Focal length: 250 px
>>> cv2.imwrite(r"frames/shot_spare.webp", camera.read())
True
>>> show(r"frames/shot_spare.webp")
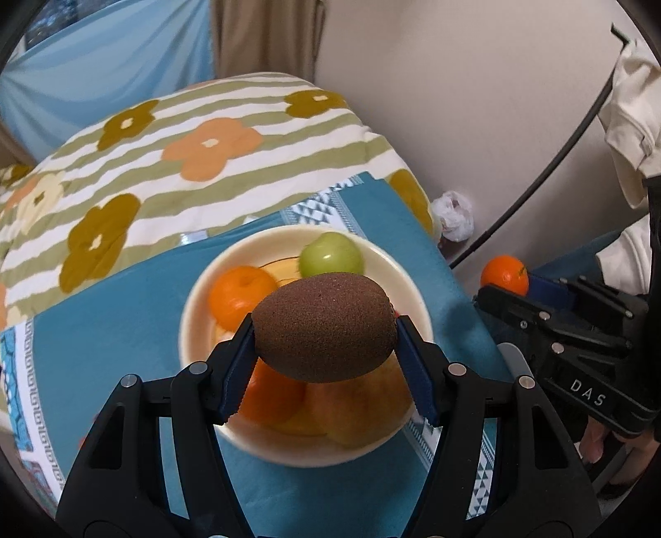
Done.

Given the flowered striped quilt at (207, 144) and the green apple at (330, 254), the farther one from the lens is the flowered striped quilt.
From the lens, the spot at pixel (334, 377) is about 3.8 in away.
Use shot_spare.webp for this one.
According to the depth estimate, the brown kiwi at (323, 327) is 3.6 in from the camera.
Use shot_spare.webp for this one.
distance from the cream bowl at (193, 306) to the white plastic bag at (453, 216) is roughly 29.1 in
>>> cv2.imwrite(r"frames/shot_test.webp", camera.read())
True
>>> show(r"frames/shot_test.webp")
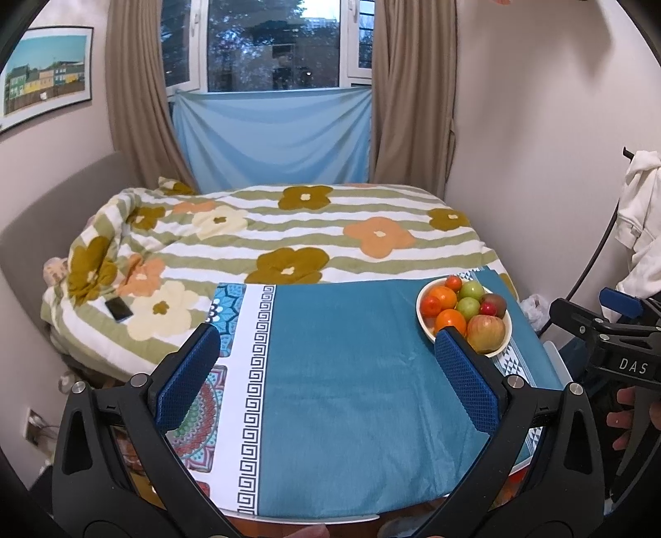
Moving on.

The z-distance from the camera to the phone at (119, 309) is 24.5 in.
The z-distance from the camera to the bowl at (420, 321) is 15.8 in.
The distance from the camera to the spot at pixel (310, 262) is 34.2 in.
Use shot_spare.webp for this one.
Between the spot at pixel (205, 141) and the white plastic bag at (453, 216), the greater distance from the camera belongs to the white plastic bag at (453, 216).
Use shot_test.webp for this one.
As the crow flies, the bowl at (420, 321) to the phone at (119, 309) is 35.0 in.
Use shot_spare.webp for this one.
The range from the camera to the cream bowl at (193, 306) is 6.8 in.
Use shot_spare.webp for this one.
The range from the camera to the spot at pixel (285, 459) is 4.9 in.
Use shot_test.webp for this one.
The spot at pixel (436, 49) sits 36.9 in from the camera.
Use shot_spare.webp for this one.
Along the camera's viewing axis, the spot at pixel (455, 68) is 20.7 in out.
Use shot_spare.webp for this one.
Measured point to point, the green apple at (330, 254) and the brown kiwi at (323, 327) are 4.1 in apart.
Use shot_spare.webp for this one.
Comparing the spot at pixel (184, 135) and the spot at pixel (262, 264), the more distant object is the spot at pixel (184, 135).
